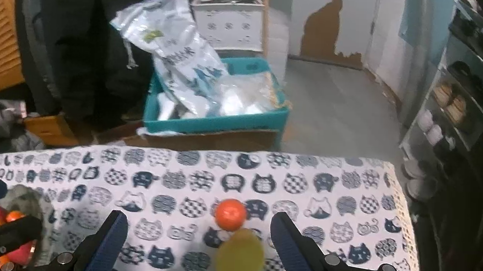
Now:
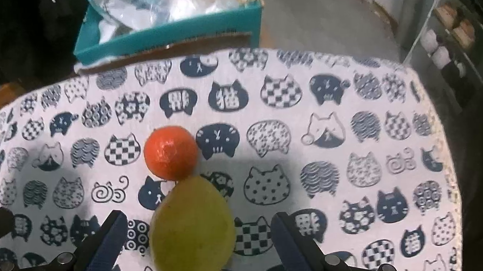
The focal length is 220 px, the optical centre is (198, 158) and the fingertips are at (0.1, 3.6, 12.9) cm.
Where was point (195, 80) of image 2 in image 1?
[245, 170]
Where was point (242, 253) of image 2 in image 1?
out of view
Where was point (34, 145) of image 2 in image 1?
[117, 190]
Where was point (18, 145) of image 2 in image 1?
[101, 186]
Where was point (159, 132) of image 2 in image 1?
[225, 201]
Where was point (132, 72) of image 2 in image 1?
[204, 157]
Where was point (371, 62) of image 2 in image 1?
[357, 161]
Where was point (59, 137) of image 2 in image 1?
[141, 189]
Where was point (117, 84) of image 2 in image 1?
[192, 162]
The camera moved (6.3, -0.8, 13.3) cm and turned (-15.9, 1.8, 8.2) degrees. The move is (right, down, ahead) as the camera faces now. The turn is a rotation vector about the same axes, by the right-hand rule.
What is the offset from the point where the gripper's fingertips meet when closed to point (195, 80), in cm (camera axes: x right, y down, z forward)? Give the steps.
Match in image 1: (245, 170)
Lens distortion: small
Corrected for the turn = (245, 170) rotated by (15.9, -1.8, -8.2) degrees = (236, 102)
Shift in x = 236 − 195 = 41 px
Pixels from centre = 236 − 198 = 38 px
Depth = (focal length × move right − pixels from centre × move ahead) ÷ shift = (220 × 6.3 − 38 × 13.3) ÷ 41 = (1386 − 505.4) ÷ 41 = 880.6 ÷ 41 = 21.5 cm
Right of the camera ≈ -0.3 cm
Down from the camera ≈ -8.0 cm
From the fingertips = (right, down, depth) − fingertips = (-0.3, -8.0, 21.5) − (0.1, 3.6, 12.9) = (-0.4, -11.6, 8.6) cm
Between the fingers? no
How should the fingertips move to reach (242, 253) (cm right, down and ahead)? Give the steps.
Match in image 1: out of view, so can't triangulate
Depth by eye ≈ 16.9 cm
Right of the camera ≈ 3.7 cm
Down from the camera ≈ 8.0 cm
From the fingertips = (right, down, depth) − fingertips = (3.7, 8.0, 16.9) − (0.1, 3.6, 12.9) = (3.6, 4.4, 4.0) cm
Between the fingers? no
